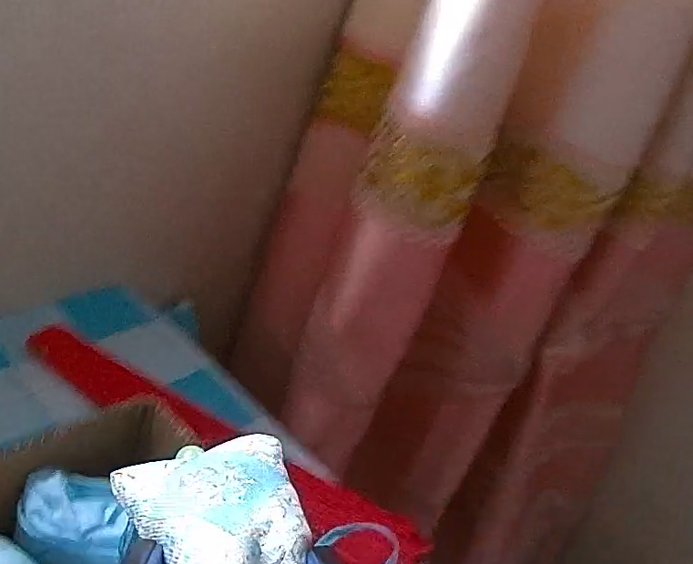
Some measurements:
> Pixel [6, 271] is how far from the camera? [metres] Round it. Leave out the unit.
0.41
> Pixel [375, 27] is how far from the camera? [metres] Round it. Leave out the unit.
0.49
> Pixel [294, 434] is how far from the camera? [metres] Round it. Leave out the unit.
0.51
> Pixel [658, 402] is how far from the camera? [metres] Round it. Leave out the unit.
0.91
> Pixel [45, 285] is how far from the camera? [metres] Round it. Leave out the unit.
0.45
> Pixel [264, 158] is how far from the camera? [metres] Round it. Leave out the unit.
0.56
